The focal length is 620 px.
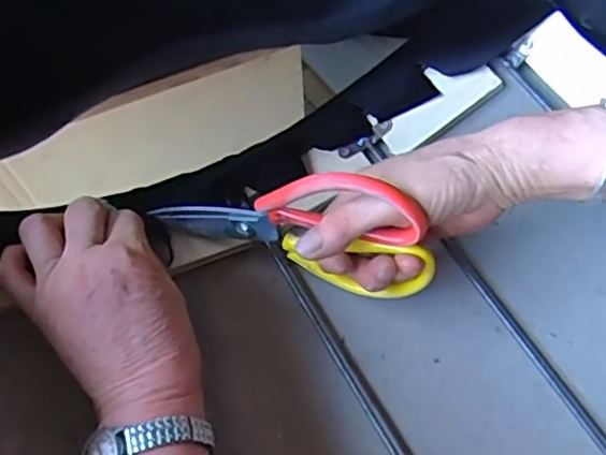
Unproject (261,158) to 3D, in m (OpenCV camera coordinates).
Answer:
(-0.033, -0.055, 0.500)

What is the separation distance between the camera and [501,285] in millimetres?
446

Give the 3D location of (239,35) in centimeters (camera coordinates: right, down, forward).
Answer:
(-5.6, -16.8, 54.8)

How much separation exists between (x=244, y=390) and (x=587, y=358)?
0.757 ft

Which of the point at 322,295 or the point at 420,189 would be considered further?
the point at 322,295

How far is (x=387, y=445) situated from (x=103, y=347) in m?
0.20

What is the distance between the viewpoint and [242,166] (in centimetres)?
50.2

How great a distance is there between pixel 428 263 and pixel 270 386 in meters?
0.14

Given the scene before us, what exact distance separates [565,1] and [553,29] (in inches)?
0.76

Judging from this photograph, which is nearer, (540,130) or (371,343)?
(540,130)

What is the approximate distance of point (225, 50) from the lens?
1.836 feet

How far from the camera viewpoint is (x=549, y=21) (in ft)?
1.45

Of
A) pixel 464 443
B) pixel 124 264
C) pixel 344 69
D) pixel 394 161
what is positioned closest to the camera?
pixel 124 264

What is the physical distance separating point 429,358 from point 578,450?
10.9 cm

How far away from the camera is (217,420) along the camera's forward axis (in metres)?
0.40

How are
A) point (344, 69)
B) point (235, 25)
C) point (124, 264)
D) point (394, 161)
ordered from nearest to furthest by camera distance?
point (124, 264), point (394, 161), point (235, 25), point (344, 69)

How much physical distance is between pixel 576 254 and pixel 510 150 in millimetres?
128

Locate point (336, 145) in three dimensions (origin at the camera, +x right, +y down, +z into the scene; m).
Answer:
(0.027, -0.066, 0.503)

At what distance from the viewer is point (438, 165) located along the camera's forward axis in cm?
35.8

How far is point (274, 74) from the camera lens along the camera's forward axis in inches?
28.29

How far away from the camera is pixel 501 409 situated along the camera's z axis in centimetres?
42.2

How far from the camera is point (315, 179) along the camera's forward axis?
0.36 metres

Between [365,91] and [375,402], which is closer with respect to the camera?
[375,402]
